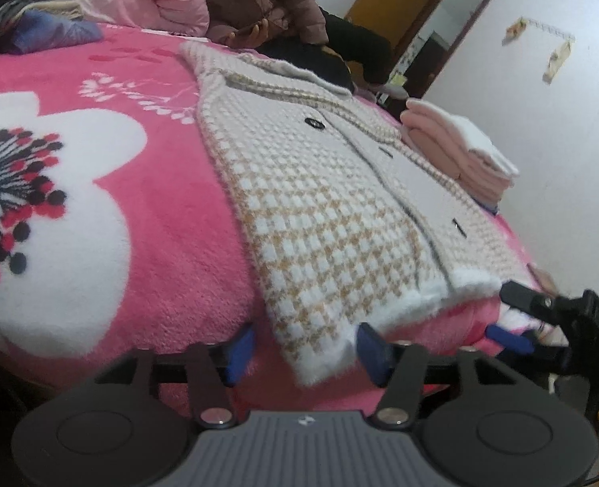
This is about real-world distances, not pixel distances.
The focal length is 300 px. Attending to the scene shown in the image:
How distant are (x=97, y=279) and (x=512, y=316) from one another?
41.8 centimetres

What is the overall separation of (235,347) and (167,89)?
0.293 meters

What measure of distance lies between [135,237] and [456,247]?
257 mm

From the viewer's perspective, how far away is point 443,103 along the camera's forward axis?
1747mm

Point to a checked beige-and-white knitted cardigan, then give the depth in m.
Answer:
(323, 209), 0.193 m

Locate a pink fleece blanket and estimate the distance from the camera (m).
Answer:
[174,209], 0.152 m

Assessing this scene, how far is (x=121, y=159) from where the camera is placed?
155 millimetres

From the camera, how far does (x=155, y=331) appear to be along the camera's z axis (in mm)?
130

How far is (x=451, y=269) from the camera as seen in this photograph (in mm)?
220

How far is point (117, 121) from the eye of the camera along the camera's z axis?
0.179m

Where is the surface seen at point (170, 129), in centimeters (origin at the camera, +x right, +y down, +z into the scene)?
(-9.8, -8.8, 20.1)

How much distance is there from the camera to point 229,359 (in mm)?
90

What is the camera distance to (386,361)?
9.3 cm

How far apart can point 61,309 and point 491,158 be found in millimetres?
745

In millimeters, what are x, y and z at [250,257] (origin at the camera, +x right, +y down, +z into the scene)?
(-26, 7, 159)

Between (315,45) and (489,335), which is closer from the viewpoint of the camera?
(489,335)

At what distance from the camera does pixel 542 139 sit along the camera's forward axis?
1.113 metres

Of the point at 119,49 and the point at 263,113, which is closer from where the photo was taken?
the point at 263,113
